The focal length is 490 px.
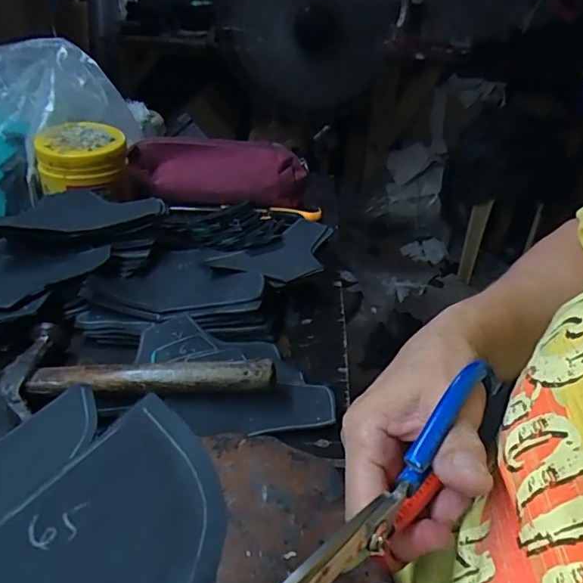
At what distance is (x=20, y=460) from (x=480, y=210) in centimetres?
164.2

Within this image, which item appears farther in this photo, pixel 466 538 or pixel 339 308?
pixel 339 308

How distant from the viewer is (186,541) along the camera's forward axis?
149mm

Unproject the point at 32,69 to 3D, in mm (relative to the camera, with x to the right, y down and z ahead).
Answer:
(-326, -281, 623)

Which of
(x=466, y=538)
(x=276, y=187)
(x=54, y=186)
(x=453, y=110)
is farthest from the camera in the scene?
(x=453, y=110)

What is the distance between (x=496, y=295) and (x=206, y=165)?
1.377 feet

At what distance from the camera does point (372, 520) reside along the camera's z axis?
0.584ft

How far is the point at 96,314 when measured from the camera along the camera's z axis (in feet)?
1.347

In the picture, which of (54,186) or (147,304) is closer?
(147,304)

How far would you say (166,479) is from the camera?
164mm

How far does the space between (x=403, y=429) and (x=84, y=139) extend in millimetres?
494

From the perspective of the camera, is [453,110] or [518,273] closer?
[518,273]

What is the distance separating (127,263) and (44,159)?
189 mm

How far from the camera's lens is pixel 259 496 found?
27.4 centimetres

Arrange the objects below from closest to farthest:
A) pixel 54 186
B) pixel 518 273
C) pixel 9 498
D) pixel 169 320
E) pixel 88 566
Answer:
pixel 88 566
pixel 9 498
pixel 518 273
pixel 169 320
pixel 54 186

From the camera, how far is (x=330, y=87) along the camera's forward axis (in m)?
1.393

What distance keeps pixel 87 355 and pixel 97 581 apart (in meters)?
0.289

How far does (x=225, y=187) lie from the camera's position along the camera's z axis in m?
0.606

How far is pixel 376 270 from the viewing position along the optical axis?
193.2 centimetres

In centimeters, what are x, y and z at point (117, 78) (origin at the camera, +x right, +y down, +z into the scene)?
(-70.5, -86.5, 199.7)

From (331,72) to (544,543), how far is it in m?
1.372

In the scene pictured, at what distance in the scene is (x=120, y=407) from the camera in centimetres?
34.5

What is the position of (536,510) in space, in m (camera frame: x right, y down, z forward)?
(0.090, 0.080, 0.178)
